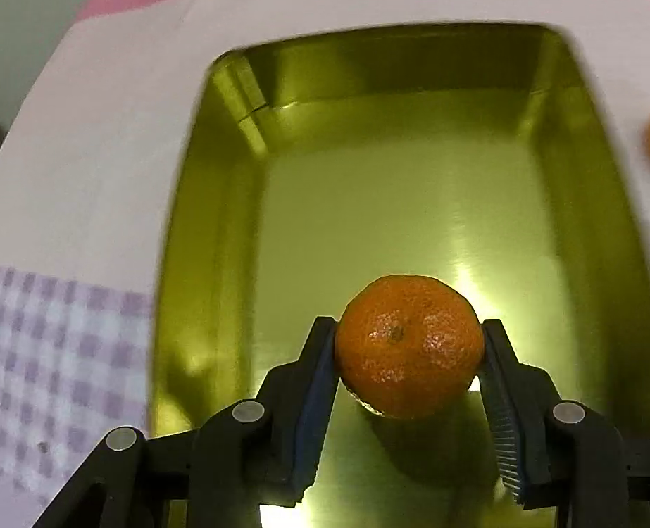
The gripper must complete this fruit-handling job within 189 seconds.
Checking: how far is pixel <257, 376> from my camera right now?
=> I'd say 7.0 in.
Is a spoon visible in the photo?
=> No, there is no spoon visible in the photo.
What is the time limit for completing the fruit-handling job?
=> The time limit for the job is 189 seconds.
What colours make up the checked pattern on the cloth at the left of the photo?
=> Purple and white
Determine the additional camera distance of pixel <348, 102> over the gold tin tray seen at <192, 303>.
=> 2.0 in, approximately.
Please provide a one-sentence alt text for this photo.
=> A black gripper holds a round citrus fruit over a shiny metallic tray.
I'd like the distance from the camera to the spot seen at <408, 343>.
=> It's about 3.9 in away.
